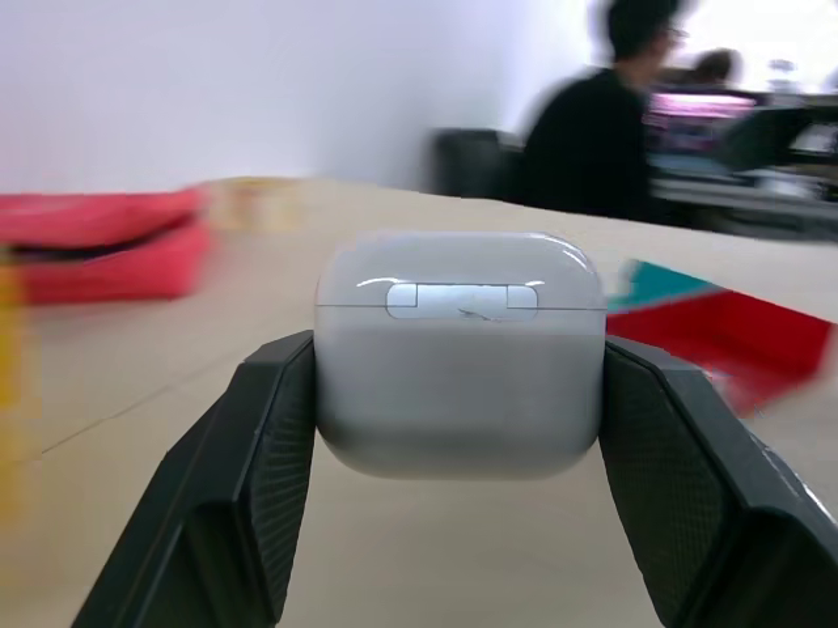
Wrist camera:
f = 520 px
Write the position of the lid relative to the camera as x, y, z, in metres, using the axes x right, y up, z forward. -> [0.021, 0.007, 0.086]
